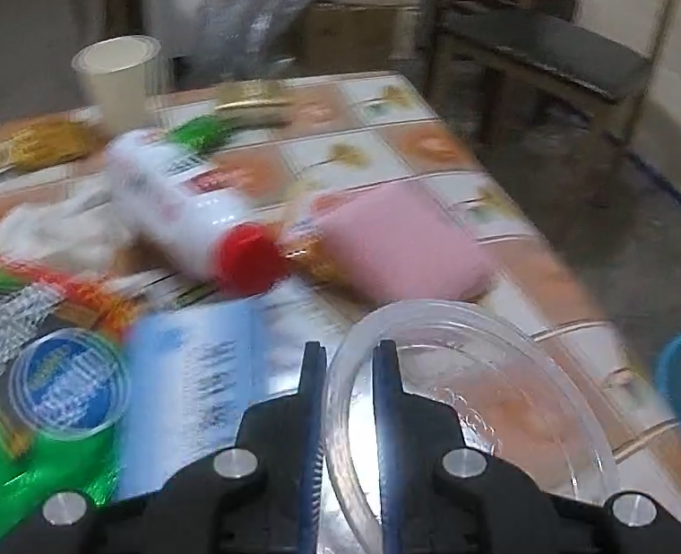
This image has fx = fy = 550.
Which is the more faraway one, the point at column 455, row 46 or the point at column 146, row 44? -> the point at column 455, row 46
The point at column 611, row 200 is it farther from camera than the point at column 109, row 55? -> yep
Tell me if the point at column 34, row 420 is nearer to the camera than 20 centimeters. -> nope
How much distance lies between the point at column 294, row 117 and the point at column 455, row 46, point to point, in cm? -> roughly 62.5 centimeters
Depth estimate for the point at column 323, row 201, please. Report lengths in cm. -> roughly 45.4 centimeters
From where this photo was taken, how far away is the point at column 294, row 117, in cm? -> roughly 55.6 centimeters
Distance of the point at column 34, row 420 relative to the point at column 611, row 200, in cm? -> roughly 143.1 centimeters
